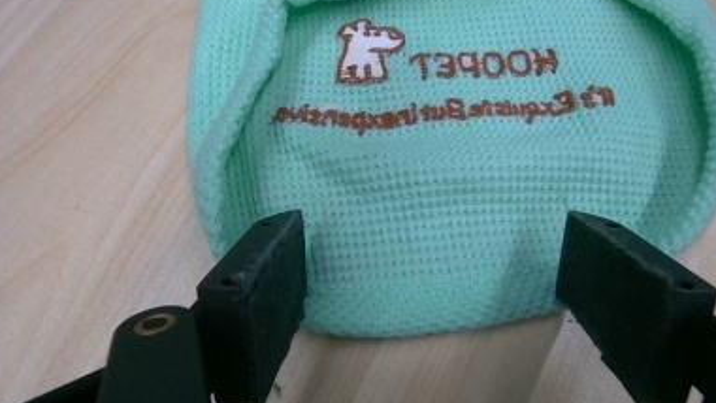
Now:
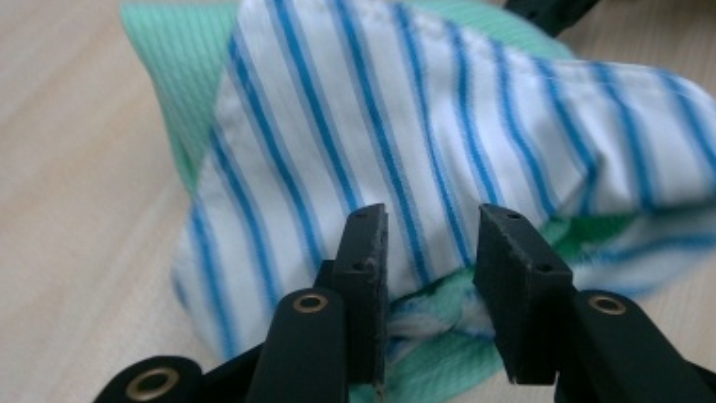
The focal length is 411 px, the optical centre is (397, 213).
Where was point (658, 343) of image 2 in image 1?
on the gripper
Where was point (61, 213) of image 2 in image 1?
[63, 163]
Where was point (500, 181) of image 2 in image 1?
moved
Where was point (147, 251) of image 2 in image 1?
[153, 204]
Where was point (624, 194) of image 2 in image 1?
moved
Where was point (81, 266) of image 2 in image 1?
[84, 220]
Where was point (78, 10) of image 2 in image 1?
out of view
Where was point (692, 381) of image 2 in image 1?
on the gripper
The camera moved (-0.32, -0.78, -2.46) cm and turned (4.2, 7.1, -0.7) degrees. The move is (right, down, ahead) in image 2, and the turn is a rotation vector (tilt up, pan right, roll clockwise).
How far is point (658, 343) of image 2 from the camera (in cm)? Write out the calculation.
Match in image 1: it moves with the camera, so can't triangulate
Depth ≈ 6.0 cm
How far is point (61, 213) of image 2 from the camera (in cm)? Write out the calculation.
Match in image 1: (63, 163)
Lens distortion: small
With the camera's turn undone = (63, 163) rotated by (-4.2, -7.1, 0.7) degrees = (-28, 184)
Parallax in x = -28 - 61 = -89 px
Pixels from centre = -28 - 397 = -425 px
Depth = (focal length × move right - pixels from centre × move ahead) / parallax = (411 × (-0.32) - (-425) × (-2.46)) / (-89) = (-131.52 - 1045.5) / (-89) = -1177.02 / (-89) = 13.2 cm
